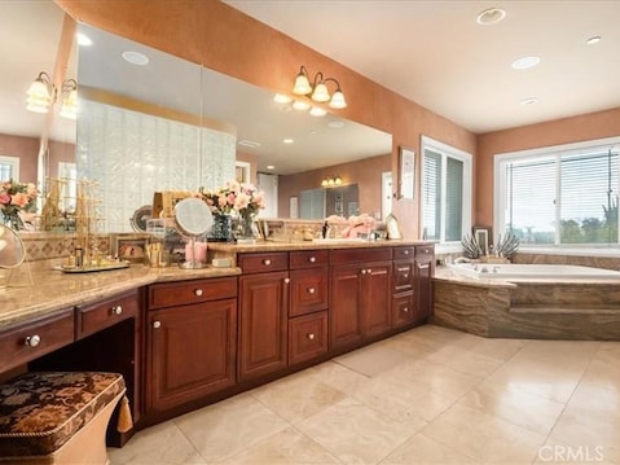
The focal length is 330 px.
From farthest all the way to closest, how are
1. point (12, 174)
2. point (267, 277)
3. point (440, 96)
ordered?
point (440, 96) > point (267, 277) > point (12, 174)

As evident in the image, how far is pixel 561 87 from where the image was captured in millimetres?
3585

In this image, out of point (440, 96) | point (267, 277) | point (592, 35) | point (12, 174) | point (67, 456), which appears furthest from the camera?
point (440, 96)

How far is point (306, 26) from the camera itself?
2.61 m

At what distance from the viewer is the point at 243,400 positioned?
6.39 feet

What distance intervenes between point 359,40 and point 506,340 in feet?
9.62

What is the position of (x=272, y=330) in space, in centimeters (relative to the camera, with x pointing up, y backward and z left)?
(-62, -212, 24)

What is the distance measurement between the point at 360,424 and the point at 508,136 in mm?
4842

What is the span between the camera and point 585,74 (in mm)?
3284

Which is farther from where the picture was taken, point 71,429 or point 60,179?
point 60,179

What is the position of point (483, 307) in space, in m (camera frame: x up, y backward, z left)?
(-0.71, -3.16, -1.64)

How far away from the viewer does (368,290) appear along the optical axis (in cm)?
277

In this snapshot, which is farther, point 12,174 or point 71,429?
point 12,174

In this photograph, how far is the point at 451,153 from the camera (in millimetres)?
4766

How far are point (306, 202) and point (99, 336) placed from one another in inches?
76.1

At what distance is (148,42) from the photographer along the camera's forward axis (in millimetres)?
2043

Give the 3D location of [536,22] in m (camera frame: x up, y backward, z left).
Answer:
(1.57, -2.50, -1.70)

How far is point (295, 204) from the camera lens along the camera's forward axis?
9.91ft

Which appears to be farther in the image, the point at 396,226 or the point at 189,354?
the point at 396,226

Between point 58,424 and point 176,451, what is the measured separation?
66 centimetres

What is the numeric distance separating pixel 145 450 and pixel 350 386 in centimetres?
118

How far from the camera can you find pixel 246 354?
1980 millimetres

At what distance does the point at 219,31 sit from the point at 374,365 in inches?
104
